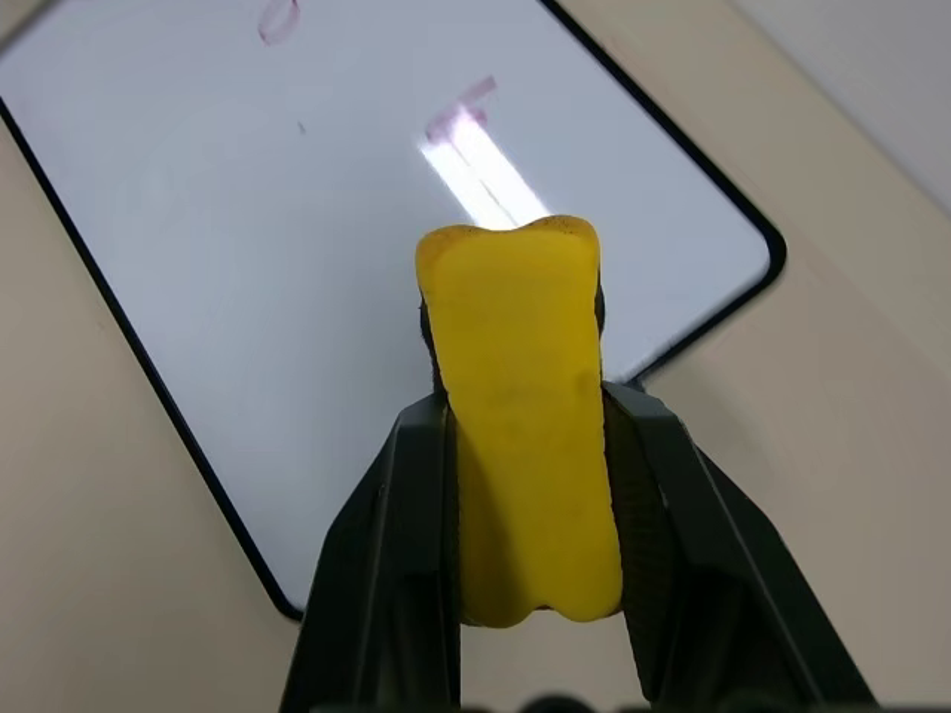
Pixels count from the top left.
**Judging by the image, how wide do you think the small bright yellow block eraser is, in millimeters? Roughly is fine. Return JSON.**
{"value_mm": 22}

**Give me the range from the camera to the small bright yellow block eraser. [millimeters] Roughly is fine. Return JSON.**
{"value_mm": 91}

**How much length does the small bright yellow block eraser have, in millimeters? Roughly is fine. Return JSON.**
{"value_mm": 56}

